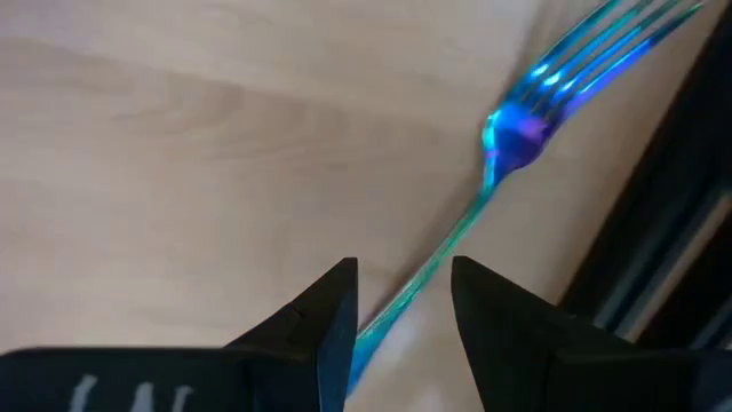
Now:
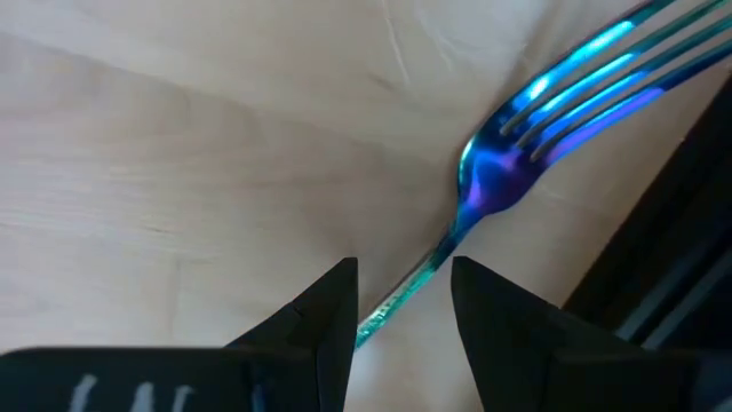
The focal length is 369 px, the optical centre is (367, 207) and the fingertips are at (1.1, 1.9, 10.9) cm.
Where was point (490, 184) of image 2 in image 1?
[510, 147]
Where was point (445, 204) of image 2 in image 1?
[474, 166]
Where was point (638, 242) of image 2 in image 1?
[639, 190]
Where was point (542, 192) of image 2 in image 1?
[554, 150]
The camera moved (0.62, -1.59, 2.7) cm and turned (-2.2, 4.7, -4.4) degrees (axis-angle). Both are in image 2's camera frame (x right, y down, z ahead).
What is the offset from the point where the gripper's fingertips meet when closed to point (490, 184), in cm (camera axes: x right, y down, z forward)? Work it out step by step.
Same point in image 1: (510, 147)
Lens distortion: small
Corrected for the turn = (510, 147) rotated by (2.2, -4.7, 4.4) degrees = (482, 144)
Parallax in y = 144 − 184 = -40 px
Pixels from centre = 144 − 207 = -63 px
Depth = (focal length × move down − pixels from centre × move ahead) / parallax = (369 × (-1.59) − (-63) × 2.7) / (-40) = (-586.71 − (-170.1)) / (-40) = -416.61 / (-40) = 10.4 cm
Right of the camera = (x − centre x) × depth / focal length = (490 − 367) × 10.4 / 369 = 3.5 cm
Down from the camera = (y − centre y) × depth / focal length = (184 − 207) × 10.4 / 369 = -0.6 cm
Offset = (right, down, depth) − fingertips = (3.5, -0.6, 10.4) − (1.1, 1.9, 10.9) = (2.4, -2.5, -0.5) cm
Between the fingers? no
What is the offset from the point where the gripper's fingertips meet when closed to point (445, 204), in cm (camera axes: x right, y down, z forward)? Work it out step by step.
Same point in image 1: (474, 166)
Lens distortion: small
Corrected for the turn = (474, 166) rotated by (2.2, -4.7, 4.4) degrees = (446, 160)
Parallax in y = 160 − 204 = -44 px
Pixels from centre = 160 − 207 = -47 px
Depth = (focal length × move down − pixels from centre × move ahead) / parallax = (369 × (-1.59) − (-47) × 2.7) / (-44) = (-586.71 − (-126.9)) / (-44) = -459.81 / (-44) = 10.5 cm
Right of the camera = (x − centre x) × depth / focal length = (445 − 367) × 10.5 / 369 = 2.2 cm
Down from the camera = (y − centre y) × depth / focal length = (204 − 207) × 10.5 / 369 = -0.1 cm
Offset = (right, down, depth) − fingertips = (2.2, -0.1, 10.5) − (1.1, 1.9, 10.9) = (1.1, -2.0, -0.4) cm
Between the fingers? no
